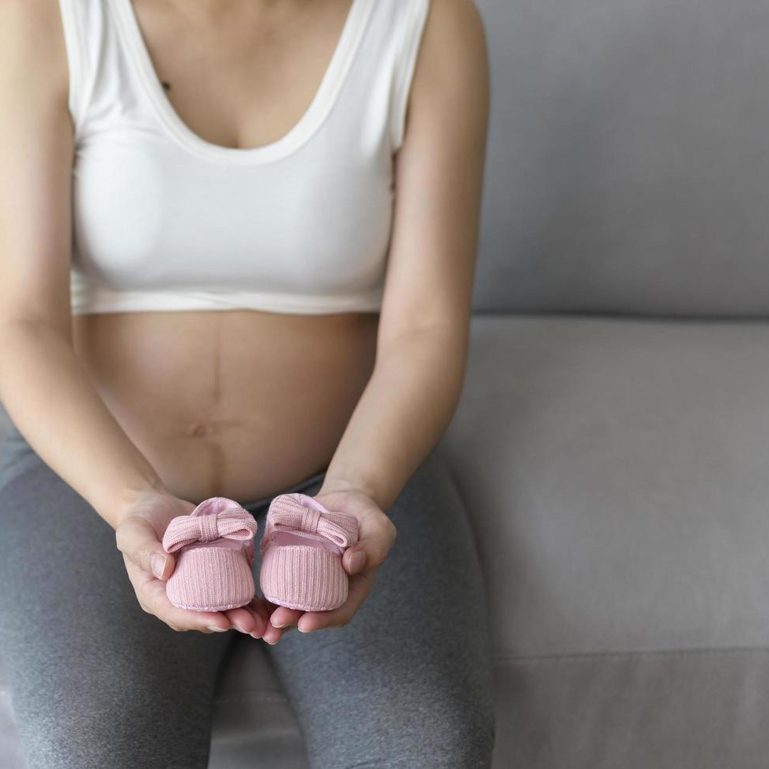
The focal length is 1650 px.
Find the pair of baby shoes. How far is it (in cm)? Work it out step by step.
Position in the image: (281, 553)
Edges: (165, 551), (357, 540)
Size in the image = √((357 - 165)² + (551 - 540)²) = 192 px
Actual size ≈ 13.6 cm
Distance = focal length · actual size / size in the image = 1650 · 13.6 / 192 = 116.9 cm
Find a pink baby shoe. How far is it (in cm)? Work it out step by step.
Position in the image: (305, 553)
Edges: (304, 494), (307, 610)
Size in the image = √((307 - 304)² + (610 - 494)²) = 116 px
Actual size ≈ 8.3 cm
Distance = focal length · actual size / size in the image = 1650 · 8.3 / 116 = 118.1 cm
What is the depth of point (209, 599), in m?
1.15
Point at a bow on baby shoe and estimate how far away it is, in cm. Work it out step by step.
Position in the image: (209, 525)
Edges: (165, 534), (252, 515)
Size in the image = √((252 - 165)² + (534 - 515)²) = 89 px
Actual size ≈ 6.4 cm
Distance = focal length · actual size / size in the image = 1650 · 6.4 / 89 = 118.7 cm
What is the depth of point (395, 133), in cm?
144.5
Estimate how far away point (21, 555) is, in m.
1.37
